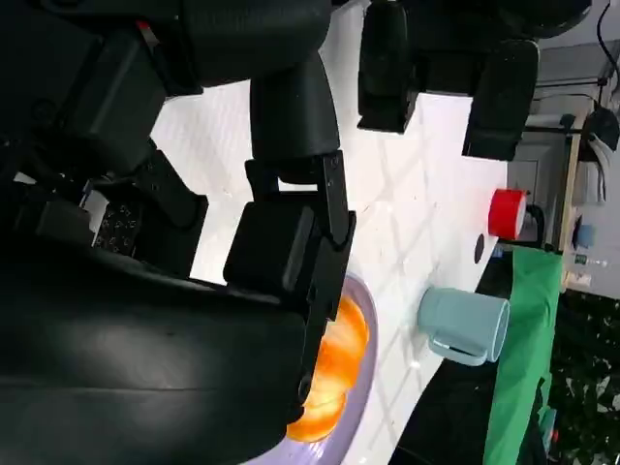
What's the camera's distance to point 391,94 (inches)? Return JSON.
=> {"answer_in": 8.6}
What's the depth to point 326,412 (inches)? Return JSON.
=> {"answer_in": 10.6}
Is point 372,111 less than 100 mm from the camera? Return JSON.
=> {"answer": false}
